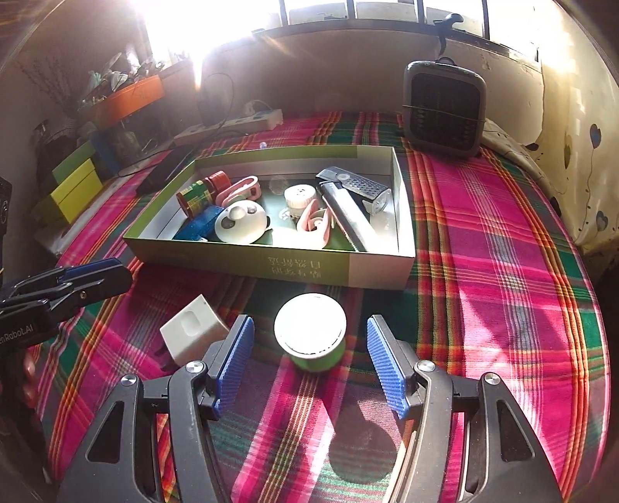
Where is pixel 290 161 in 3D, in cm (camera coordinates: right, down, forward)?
(-1.9, -10.6, 24.3)

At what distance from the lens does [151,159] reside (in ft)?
1.464

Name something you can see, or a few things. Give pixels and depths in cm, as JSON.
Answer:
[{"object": "open green box", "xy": [337, 267], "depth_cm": 14.0}, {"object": "white lid", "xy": [310, 336], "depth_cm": 10.4}, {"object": "plaid bedspread", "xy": [503, 271], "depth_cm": 14.1}]

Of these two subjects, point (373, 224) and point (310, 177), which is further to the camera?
point (310, 177)

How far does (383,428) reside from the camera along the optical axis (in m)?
0.095

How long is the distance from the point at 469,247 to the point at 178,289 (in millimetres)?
240

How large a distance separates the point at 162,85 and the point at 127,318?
65.1cm

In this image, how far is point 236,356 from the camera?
90 mm

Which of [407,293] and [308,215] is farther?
[308,215]

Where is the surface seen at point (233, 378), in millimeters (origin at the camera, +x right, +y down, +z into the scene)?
(-29, 47, 83)

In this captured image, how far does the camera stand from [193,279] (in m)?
0.177

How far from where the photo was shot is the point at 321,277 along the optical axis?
0.151 meters

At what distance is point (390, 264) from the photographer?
0.421 feet

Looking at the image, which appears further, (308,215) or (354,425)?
(308,215)

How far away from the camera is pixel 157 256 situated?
17.7cm

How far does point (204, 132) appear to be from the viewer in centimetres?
41.4

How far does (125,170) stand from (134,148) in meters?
0.061

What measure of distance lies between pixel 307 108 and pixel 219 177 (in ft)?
1.123
